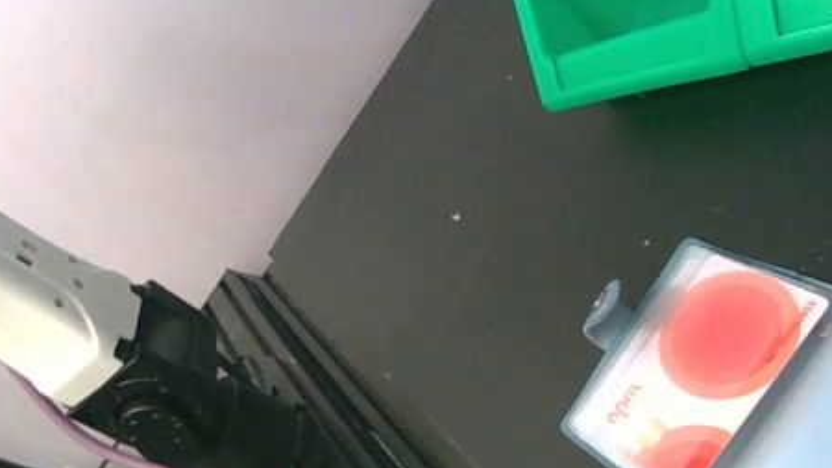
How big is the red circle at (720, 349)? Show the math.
Real span ≈ 5.4 cm
Edge pixels: (690, 393), (772, 277)
Span in the image = sqrt((772 - 690)^2 + (393 - 277)^2) = 142 px
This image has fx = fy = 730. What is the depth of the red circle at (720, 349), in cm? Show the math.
Distance = focal length * real span / span in the image = 730 * 5.4 / 142 = 27.8 cm
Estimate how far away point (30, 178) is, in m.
0.653
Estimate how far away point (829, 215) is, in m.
0.280
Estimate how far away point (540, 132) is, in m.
0.450
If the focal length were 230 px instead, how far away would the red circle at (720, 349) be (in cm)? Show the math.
Distance = focal length * real span / span in the image = 230 * 5.4 / 142 = 8.7 cm
